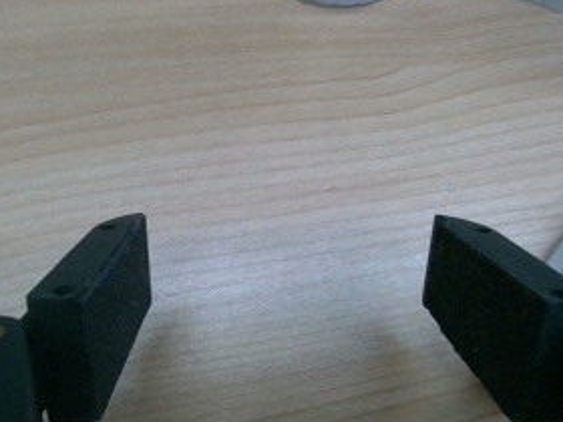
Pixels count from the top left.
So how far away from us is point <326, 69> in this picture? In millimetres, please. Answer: 167 mm
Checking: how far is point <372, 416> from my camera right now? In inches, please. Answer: 4.0 in
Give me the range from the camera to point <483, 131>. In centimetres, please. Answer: 15.6 cm
